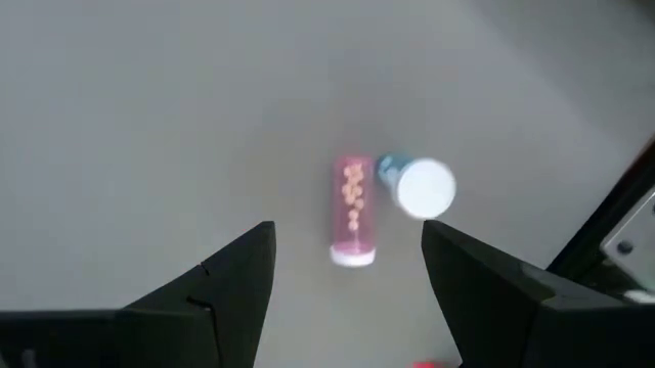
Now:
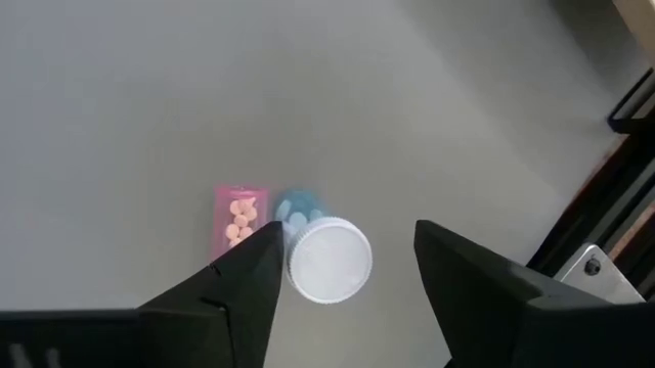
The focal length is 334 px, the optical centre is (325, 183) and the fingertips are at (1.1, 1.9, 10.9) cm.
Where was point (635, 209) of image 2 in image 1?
out of view
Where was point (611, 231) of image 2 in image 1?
out of view
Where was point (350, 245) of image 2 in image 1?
[439, 174]
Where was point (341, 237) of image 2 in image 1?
[431, 169]
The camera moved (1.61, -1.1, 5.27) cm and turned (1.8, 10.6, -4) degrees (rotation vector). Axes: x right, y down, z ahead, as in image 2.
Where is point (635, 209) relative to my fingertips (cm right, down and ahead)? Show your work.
Match in image 1: out of view, so can't triangulate
Depth ≈ 17.7 cm
Right of the camera ≈ 16.7 cm
Down from the camera ≈ 1.4 cm
Offset = (right, down, depth) - fingertips = (16.7, 1.4, 17.7) - (1.1, 1.9, 10.9) = (15.6, -0.5, 6.8) cm
Between the fingers? no
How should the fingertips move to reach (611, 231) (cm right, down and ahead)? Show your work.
Match in image 1: out of view, so can't triangulate
Depth ≈ 17.8 cm
Right of the camera ≈ 15.5 cm
Down from the camera ≈ 2.6 cm
Offset = (right, down, depth) - fingertips = (15.5, 2.6, 17.8) - (1.1, 1.9, 10.9) = (14.4, 0.7, 6.9) cm
Between the fingers? no
